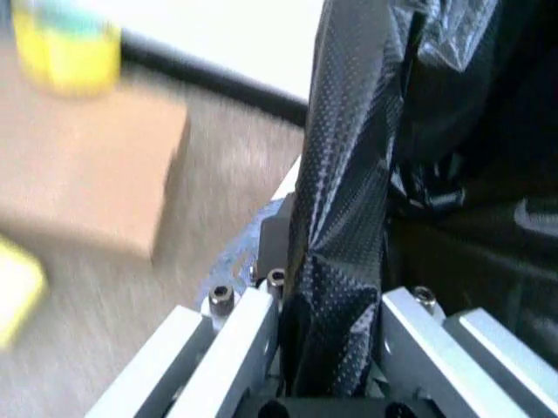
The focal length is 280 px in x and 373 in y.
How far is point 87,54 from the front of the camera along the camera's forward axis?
0.360 meters

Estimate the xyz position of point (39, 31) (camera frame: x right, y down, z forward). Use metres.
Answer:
(-0.281, -0.160, 0.331)

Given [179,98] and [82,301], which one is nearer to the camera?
[82,301]

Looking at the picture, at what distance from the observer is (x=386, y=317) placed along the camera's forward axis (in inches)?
2.51

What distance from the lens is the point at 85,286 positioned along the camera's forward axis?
0.352 meters

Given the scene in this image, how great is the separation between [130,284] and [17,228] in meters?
0.128

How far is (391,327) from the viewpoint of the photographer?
62mm

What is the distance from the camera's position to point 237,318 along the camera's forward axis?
0.202 feet

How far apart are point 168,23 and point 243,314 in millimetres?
468

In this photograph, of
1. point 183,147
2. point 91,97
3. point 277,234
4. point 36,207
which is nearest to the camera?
point 277,234

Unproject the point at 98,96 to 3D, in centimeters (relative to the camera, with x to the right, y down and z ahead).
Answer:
(-24.3, -11.8, 38.0)

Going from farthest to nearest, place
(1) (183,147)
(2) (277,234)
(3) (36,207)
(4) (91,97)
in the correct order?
(1) (183,147)
(4) (91,97)
(3) (36,207)
(2) (277,234)

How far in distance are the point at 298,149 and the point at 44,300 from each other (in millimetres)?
417

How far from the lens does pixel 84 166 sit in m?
0.342

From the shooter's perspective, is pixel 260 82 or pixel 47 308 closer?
pixel 47 308

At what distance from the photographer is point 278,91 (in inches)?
19.94

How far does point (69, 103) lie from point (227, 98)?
9.65 inches

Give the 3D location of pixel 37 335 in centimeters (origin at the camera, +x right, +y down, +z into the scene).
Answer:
(-27.1, 10.6, 31.7)

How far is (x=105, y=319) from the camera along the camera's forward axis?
0.352 meters

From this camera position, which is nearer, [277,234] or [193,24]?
[277,234]

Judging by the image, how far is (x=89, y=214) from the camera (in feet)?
1.076

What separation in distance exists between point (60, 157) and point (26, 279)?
0.109 m

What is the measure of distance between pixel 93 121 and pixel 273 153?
28.0 cm
